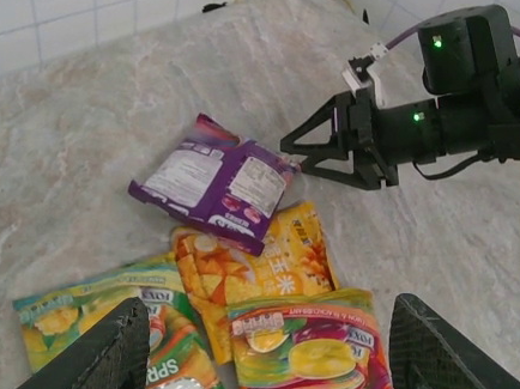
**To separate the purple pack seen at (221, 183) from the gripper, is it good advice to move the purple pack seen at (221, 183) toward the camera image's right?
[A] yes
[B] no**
[B] no

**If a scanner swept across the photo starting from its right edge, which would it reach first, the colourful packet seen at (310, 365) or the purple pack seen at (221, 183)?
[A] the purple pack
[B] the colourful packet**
[B] the colourful packet

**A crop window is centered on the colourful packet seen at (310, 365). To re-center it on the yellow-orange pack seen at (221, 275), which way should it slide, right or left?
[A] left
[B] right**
[A] left

